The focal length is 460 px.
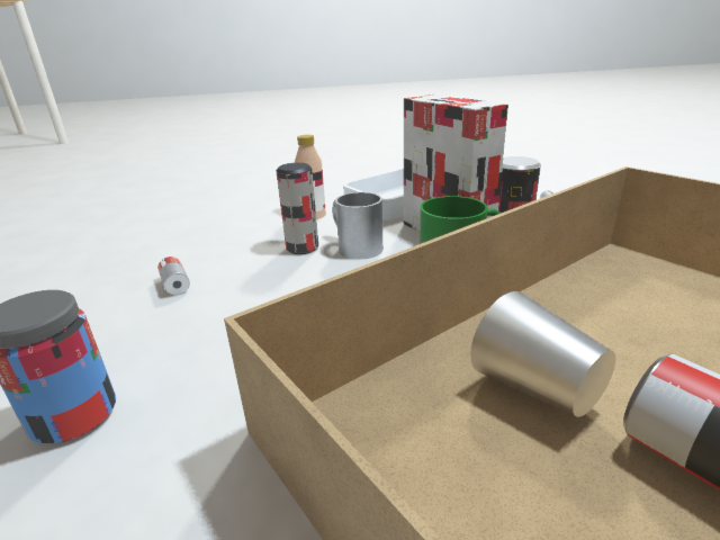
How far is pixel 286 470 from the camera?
0.34 metres

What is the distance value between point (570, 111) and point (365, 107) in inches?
33.34

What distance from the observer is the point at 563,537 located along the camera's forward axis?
0.31 meters

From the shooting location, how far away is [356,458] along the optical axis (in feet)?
0.75

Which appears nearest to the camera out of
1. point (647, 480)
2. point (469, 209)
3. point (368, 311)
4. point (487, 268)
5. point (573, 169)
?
point (647, 480)

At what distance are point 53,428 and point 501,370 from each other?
38.4 cm

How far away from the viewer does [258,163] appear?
1250 mm

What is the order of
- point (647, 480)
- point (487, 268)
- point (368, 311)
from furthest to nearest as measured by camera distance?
point (487, 268) > point (368, 311) > point (647, 480)

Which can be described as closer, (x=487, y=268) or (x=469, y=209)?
(x=487, y=268)

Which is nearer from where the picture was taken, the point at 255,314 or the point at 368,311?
the point at 255,314

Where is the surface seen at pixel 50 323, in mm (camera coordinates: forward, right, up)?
(363, -243, -42)

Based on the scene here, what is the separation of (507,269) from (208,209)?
62.5 cm

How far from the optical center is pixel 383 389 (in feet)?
1.45

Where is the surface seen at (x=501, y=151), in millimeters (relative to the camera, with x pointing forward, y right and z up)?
(651, 199, 167)

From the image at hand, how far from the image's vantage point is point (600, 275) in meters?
0.62

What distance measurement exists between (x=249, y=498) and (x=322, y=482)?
0.334 ft

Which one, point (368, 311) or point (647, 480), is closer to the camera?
point (647, 480)

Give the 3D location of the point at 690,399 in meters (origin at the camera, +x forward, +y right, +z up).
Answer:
(0.323, 0.230, -0.091)

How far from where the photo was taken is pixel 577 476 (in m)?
0.35

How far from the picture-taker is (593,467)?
0.35m

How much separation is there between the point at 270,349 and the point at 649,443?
0.30m

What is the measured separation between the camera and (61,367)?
0.38 metres

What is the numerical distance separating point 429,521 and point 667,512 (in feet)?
0.54
